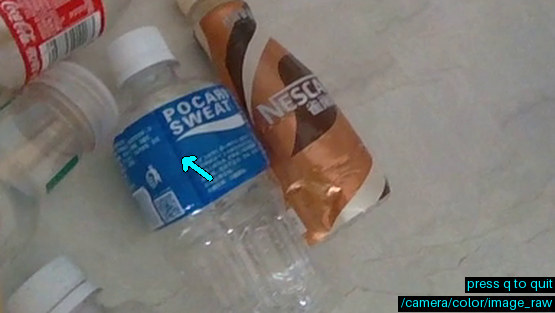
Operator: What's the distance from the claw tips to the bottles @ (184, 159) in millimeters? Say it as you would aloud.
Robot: one hundred fifty-four millimetres
